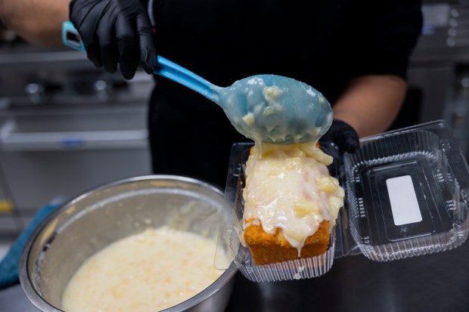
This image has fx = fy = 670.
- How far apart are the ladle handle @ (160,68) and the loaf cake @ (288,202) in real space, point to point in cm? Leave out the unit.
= 21.2
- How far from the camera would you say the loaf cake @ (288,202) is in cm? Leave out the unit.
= 59.7
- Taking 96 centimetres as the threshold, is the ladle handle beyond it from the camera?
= no
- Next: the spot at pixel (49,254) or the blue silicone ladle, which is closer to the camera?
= blue silicone ladle
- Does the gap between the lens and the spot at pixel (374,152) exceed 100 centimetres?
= no
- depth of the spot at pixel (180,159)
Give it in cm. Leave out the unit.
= 98.1
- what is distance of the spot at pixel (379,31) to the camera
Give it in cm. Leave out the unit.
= 85.5
